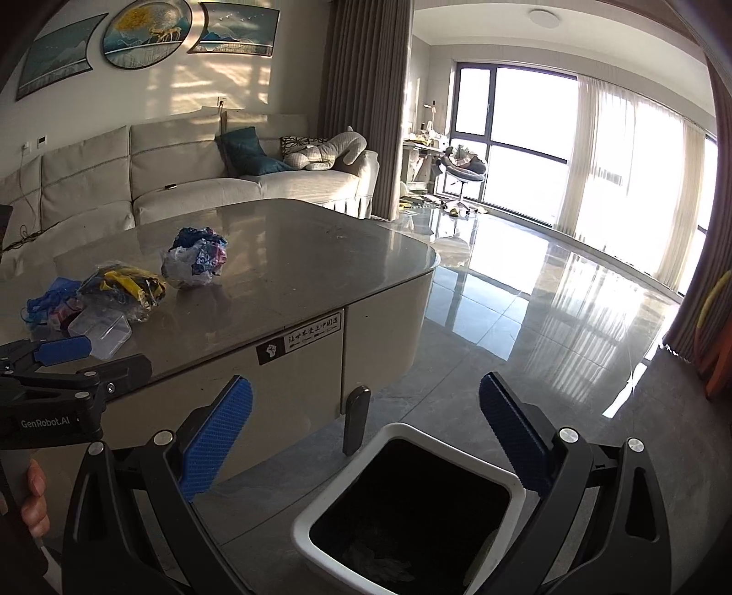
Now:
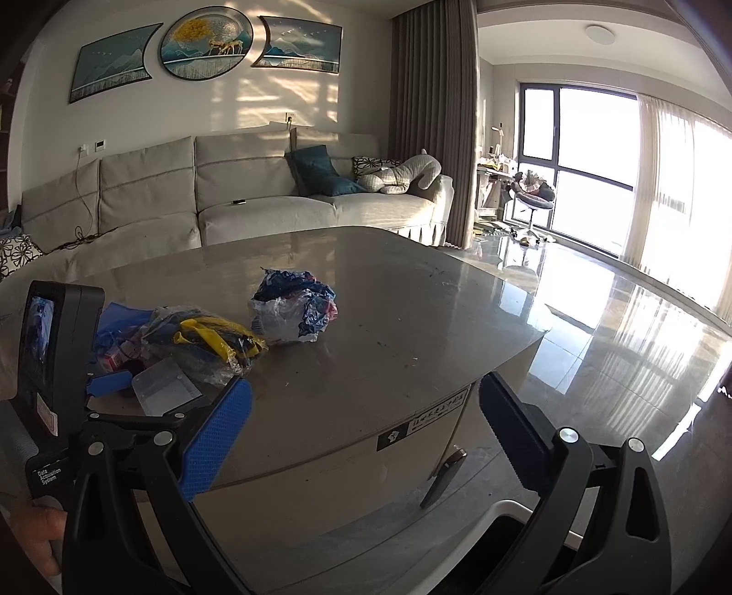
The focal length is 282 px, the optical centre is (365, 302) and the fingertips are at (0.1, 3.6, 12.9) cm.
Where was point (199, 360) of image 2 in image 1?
[118, 302]
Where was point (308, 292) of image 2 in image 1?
[202, 241]
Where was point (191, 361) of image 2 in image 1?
[113, 303]
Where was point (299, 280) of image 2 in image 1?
[199, 233]
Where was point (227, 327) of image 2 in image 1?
[139, 273]
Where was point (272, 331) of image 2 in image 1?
[174, 273]
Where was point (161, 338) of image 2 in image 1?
[90, 288]
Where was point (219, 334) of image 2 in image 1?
[132, 279]
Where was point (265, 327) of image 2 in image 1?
[169, 270]
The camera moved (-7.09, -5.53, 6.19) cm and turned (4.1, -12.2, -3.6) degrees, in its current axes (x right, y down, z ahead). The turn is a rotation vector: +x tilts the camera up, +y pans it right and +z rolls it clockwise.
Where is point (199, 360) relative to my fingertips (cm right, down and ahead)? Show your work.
Match in image 1: (118, 302)
Lens distortion: too large to triangulate
Estimated depth ≈ 22.4 cm
Right of the camera ≈ -15.4 cm
Down from the camera ≈ 5.4 cm
Offset = (right, down, depth) − fingertips = (-15.4, 5.4, 22.4) − (0.1, 3.6, 12.9) = (-15.5, 1.8, 9.5) cm
Between the fingers? no
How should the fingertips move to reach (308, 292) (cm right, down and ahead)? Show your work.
Match in image 1: (202, 241)
Lens distortion: too large to triangulate
Estimated depth ≈ 28.6 cm
Right of the camera = (x − centre x) × depth ÷ focal length = (308 − 365) × 28.6 ÷ 282 = -5.8 cm
Down from the camera = (y − centre y) × depth ÷ focal length = (292 − 302) × 28.6 ÷ 282 = -1.0 cm
Offset = (right, down, depth) − fingertips = (-5.8, -1.0, 28.6) − (0.1, 3.6, 12.9) = (-5.9, -4.6, 15.7) cm
Between the fingers? no
